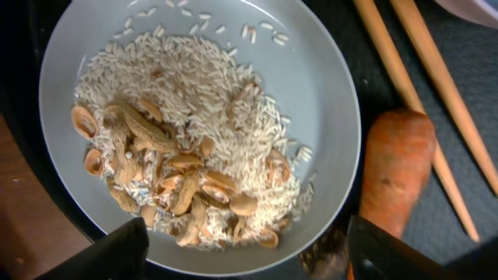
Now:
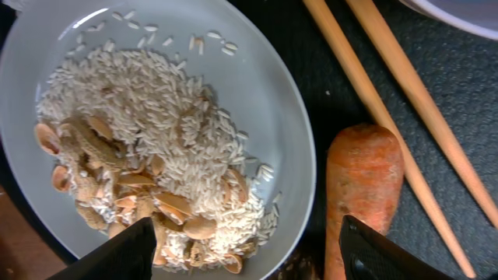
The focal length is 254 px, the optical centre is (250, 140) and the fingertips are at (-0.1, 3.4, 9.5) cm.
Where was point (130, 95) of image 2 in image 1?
[182, 79]
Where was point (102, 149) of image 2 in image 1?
[153, 130]
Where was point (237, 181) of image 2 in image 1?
[282, 161]
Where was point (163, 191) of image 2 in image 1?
[210, 171]
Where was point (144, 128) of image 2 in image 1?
[196, 111]
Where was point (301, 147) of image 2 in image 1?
[346, 128]
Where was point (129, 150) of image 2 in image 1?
[180, 131]
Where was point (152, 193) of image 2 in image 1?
[199, 172]
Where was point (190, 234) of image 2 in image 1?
[236, 210]
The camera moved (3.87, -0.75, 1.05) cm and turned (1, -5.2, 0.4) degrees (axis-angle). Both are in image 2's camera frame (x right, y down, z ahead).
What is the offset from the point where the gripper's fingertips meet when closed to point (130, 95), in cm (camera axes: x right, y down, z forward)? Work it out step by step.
Same point in image 1: (182, 79)
Lens distortion: small
With the camera's turn undone = (182, 79) rotated by (-1, 5.2, -0.4) degrees = (206, 85)
Parallax in x = 206 − 130 = 76 px
Pixels from centre = 206 − 250 = -44 px
Depth = (focal length × move right − pixels from centre × move ahead) ÷ parallax = (254 × 3.87 − (-44) × 1.05) ÷ 76 = (982.98 − (-46.2)) ÷ 76 = 1029.18 ÷ 76 = 13.5 cm
Right of the camera = (x − centre x) × depth ÷ focal length = (130 − 250) × 13.5 ÷ 254 = -6.4 cm
Down from the camera = (y − centre y) × depth ÷ focal length = (95 − 140) × 13.5 ÷ 254 = -2.4 cm
Offset = (right, down, depth) − fingertips = (-6.4, -2.4, 13.5) − (-0.1, 3.4, 9.5) = (-6.3, -5.8, 4.0) cm
Between the fingers? no
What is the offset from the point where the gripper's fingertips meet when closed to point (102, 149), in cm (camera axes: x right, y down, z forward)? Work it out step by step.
Same point in image 1: (153, 130)
Lens distortion: small
With the camera's turn undone = (153, 130) rotated by (-1, 5.2, -0.4) degrees = (179, 135)
Parallax in x = 179 − 102 = 77 px
Pixels from centre = 179 − 250 = -71 px
Depth = (focal length × move right − pixels from centre × move ahead) ÷ parallax = (254 × 3.87 − (-71) × 1.05) ÷ 77 = (982.98 − (-74.55)) ÷ 77 = 1057.53 ÷ 77 = 13.7 cm
Right of the camera = (x − centre x) × depth ÷ focal length = (102 − 250) × 13.7 ÷ 254 = -8.0 cm
Down from the camera = (y − centre y) × depth ÷ focal length = (149 − 140) × 13.7 ÷ 254 = 0.5 cm
Offset = (right, down, depth) − fingertips = (-8.0, 0.5, 13.7) − (-0.1, 3.4, 9.5) = (-7.9, -2.9, 4.2) cm
Between the fingers? no
